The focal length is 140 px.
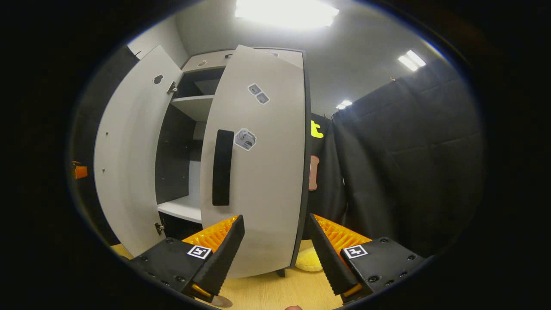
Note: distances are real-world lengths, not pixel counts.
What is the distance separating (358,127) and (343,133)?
20.4 cm

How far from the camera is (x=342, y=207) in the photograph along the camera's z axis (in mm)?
1053

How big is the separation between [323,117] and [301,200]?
1.350 m

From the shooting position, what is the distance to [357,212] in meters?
0.885

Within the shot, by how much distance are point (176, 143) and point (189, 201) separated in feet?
1.007

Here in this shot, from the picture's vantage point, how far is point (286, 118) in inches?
13.97

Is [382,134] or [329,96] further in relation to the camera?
[329,96]

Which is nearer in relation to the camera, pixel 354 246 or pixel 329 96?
pixel 354 246

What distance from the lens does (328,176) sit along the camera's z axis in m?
1.160

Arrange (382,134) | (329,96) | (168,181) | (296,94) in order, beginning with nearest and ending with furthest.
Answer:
1. (296,94)
2. (168,181)
3. (382,134)
4. (329,96)

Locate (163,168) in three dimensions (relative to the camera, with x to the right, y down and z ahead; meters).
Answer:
(-0.452, 0.050, 0.421)

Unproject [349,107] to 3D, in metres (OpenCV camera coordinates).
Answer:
(0.738, -0.570, 1.131)

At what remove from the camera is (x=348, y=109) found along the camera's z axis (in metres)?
1.151

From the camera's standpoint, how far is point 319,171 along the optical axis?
113.9 centimetres

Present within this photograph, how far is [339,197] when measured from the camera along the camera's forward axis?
42.67 inches

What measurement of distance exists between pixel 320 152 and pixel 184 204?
111.9 centimetres

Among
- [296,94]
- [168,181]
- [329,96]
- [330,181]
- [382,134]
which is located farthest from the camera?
[329,96]

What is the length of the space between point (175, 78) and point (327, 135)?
1367 mm

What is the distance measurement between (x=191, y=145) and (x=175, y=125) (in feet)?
0.564

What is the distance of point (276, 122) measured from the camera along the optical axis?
34.3 centimetres

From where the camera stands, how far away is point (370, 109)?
2.829 ft

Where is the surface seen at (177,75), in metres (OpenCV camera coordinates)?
(-0.413, -0.398, 0.364)

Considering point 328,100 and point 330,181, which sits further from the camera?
point 328,100
